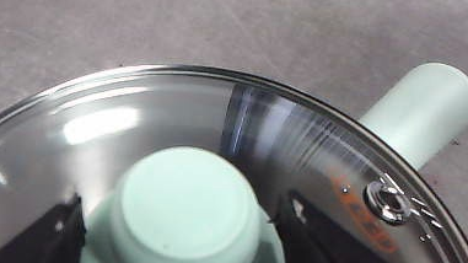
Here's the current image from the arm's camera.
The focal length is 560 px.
Question: Left of the end effector or right of it, where's the lid seen at <68, 140>?
A. right B. left
Answer: B

Question: How far does the hand have to reach forward to get level with the lid seen at <68, 140>?
A. 5.2 centimetres B. 3.0 centimetres C. 1.8 centimetres
Answer: A

